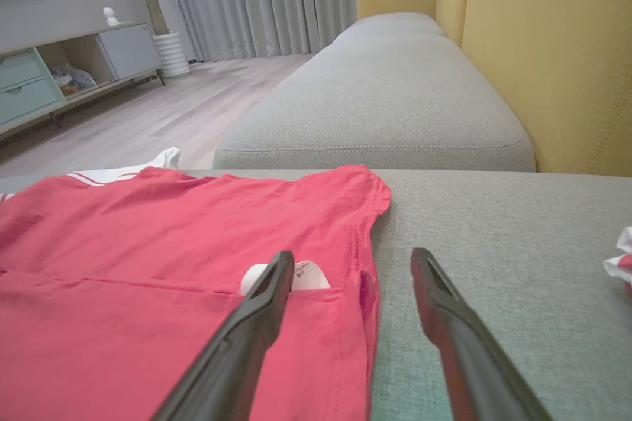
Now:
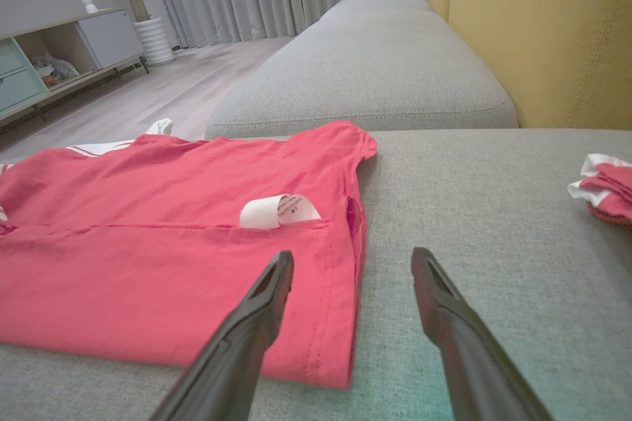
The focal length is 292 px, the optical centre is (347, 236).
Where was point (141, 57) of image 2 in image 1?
[158, 70]
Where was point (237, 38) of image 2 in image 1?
[252, 54]
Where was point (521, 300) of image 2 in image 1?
[556, 408]
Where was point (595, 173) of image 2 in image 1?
out of view
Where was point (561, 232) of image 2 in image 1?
[597, 316]
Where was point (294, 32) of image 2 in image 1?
[308, 50]
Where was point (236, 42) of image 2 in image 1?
[251, 58]
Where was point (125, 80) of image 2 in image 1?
[141, 91]
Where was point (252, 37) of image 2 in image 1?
[267, 54]
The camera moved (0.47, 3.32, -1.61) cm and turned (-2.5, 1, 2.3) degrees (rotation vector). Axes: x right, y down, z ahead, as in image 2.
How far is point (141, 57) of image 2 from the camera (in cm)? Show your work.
In image 1: (158, 70)
Lens distortion: too large to triangulate
Depth by eye ≈ 246.2 cm
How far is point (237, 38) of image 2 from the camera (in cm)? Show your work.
In image 1: (252, 54)
Lens distortion: small
Corrected for the turn = (252, 54) rotated by (2.5, -1, -2.3) degrees = (236, 39)
Shift in x = 236 − 237 = -1 px, too small to triangulate
Depth by eye ≈ 318.6 cm
